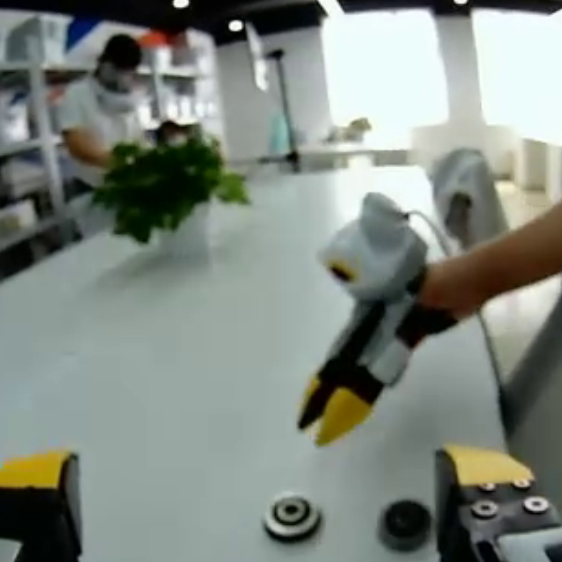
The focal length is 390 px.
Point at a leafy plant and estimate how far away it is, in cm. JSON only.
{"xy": [154, 185], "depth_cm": 81.4}
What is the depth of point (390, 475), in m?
0.289
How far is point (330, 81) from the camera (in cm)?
472.2
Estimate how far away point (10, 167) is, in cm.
243.1
